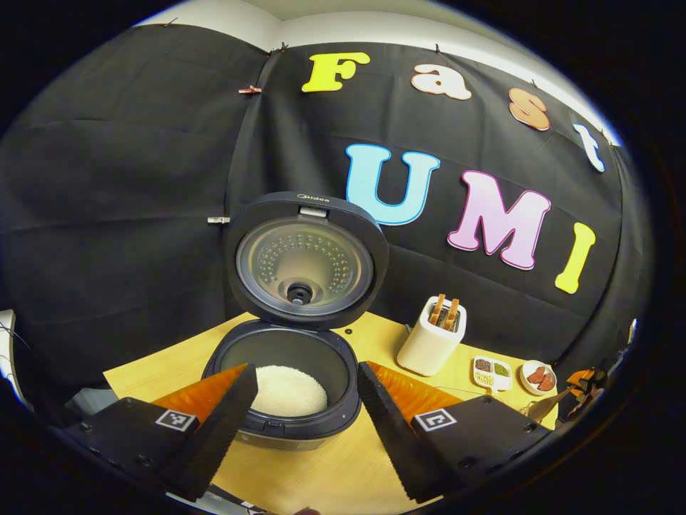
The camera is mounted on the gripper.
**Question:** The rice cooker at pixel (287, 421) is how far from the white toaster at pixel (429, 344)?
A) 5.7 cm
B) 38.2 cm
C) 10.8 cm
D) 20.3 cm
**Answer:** B

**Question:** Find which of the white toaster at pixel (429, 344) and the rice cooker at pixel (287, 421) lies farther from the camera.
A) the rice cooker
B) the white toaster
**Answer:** B

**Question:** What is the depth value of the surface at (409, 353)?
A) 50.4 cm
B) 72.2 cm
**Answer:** A

